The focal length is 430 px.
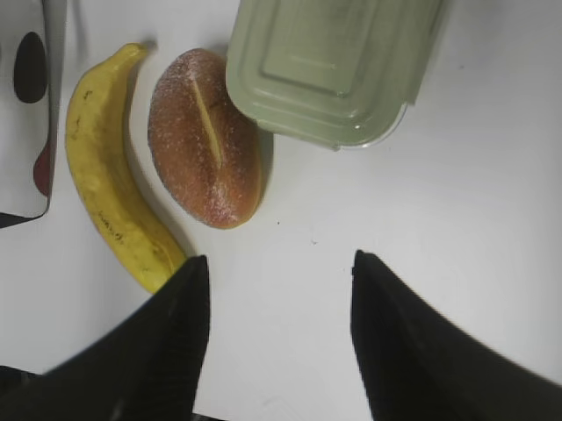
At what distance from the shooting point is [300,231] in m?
0.295

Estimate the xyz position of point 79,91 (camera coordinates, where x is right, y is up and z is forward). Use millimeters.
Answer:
(-149, 75, 317)

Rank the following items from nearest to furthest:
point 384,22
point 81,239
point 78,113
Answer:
1. point 384,22
2. point 78,113
3. point 81,239

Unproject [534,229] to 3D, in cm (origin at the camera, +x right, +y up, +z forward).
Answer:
(13.8, -1.9, 23.9)

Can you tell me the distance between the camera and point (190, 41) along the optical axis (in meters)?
0.318

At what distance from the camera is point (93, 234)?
0.369 meters

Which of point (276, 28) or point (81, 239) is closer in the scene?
point (276, 28)

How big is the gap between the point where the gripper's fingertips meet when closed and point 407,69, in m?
0.136

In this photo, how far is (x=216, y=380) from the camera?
333mm

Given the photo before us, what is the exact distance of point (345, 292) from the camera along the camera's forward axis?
0.286 meters

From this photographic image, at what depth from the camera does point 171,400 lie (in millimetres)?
83

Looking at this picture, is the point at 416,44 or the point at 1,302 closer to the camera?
the point at 416,44

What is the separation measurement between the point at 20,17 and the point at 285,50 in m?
0.229

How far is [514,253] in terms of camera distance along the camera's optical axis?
0.244 m

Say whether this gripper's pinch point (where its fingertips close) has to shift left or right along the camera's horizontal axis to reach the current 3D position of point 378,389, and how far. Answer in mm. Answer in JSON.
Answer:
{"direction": "right", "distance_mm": 22}

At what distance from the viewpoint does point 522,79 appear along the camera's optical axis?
0.236 m

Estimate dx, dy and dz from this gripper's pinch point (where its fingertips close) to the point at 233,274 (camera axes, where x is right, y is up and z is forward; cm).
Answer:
(-3.6, -3.4, 19.8)

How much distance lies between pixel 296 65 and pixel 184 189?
0.099m

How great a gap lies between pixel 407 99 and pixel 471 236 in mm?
95

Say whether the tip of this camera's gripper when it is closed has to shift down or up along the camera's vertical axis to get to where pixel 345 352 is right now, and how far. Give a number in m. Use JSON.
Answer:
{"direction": "down", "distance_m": 0.080}

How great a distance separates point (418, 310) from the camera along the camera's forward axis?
8.8 cm

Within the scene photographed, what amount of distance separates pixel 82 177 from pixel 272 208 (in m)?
0.141

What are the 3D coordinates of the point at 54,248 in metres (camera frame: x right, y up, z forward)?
(-0.205, -0.049, 0.389)

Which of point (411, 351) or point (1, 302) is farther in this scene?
point (1, 302)

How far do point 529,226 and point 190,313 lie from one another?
0.696ft

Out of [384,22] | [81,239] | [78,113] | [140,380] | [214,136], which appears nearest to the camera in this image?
[140,380]

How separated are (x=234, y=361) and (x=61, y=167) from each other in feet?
0.727
